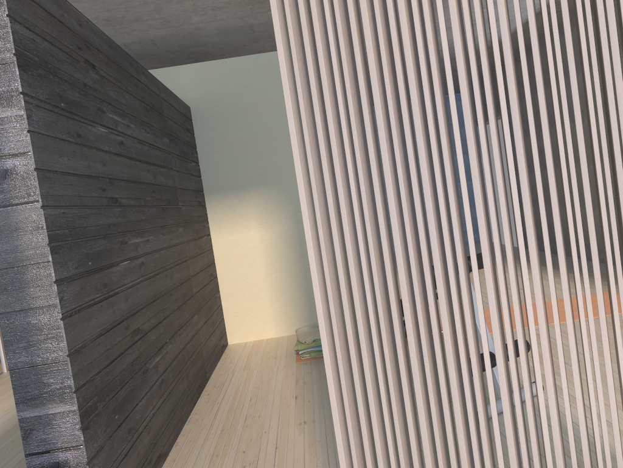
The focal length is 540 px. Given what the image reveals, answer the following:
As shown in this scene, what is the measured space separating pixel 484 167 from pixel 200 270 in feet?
10.4

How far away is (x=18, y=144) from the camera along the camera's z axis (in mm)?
1777

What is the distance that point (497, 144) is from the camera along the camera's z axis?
1297mm

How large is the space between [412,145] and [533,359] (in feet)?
1.97

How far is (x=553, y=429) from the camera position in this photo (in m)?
1.33

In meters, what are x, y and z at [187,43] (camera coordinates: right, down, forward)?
(-1.14, -1.75, 4.96)

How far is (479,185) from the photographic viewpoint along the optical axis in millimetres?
1293

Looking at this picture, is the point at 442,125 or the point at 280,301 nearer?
the point at 442,125

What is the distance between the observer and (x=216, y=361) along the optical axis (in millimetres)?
4230

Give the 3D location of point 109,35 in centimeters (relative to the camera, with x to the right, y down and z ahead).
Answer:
(-168, -164, 447)

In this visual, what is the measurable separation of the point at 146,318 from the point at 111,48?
54.8 inches

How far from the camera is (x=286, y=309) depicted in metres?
4.87

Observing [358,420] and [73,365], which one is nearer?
[358,420]

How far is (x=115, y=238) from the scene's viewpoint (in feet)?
7.98

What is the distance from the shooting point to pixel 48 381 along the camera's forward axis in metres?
1.82

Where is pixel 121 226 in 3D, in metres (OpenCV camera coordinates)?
(-0.89, -0.03, 2.54)

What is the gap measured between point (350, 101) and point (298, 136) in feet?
0.48

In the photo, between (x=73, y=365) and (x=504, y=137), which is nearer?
(x=504, y=137)

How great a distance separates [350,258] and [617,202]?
0.68 metres

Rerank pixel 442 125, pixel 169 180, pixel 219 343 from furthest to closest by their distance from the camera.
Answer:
pixel 219 343, pixel 169 180, pixel 442 125

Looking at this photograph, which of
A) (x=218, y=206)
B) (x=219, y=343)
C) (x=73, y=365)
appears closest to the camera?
(x=73, y=365)

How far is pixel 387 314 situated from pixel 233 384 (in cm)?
262

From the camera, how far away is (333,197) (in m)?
1.30
